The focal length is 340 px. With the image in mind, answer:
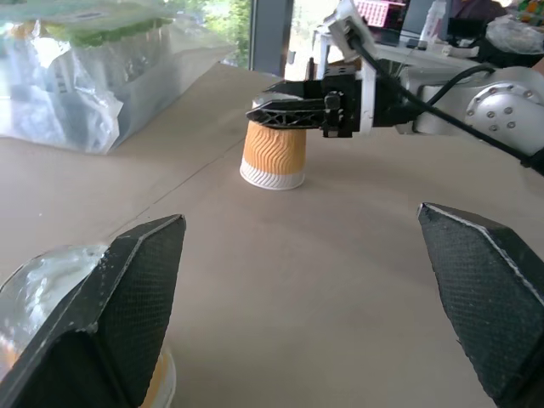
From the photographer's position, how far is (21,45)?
0.320 m

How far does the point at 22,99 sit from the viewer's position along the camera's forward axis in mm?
349

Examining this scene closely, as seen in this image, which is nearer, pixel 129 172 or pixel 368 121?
pixel 368 121

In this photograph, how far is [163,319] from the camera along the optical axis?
8.2cm

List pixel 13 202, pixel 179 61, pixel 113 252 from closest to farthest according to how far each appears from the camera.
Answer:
pixel 113 252 < pixel 13 202 < pixel 179 61

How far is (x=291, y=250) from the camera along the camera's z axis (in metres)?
0.282

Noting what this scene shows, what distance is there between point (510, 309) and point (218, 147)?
1.248ft

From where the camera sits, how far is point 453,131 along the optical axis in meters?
0.276

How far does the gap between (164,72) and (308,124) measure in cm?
27.4

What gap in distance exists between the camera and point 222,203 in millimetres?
327

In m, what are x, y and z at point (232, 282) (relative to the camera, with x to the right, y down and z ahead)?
(-0.030, 0.056, 0.249)

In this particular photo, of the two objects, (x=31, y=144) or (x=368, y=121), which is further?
(x=31, y=144)

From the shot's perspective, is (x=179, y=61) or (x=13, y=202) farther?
(x=179, y=61)

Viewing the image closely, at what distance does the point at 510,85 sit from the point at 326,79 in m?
0.136

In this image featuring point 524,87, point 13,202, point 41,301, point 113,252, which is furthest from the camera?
point 13,202

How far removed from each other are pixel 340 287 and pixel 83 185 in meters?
0.264

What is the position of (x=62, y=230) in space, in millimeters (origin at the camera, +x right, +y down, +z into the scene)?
(-175, 20, 277)

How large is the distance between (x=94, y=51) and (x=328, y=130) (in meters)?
0.246

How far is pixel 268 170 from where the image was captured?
0.346 meters

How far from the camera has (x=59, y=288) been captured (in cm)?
13.6

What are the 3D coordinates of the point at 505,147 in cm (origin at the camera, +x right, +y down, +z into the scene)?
(18.2, -4.7, 26.0)

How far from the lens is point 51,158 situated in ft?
1.193

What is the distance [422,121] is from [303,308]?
0.182 metres
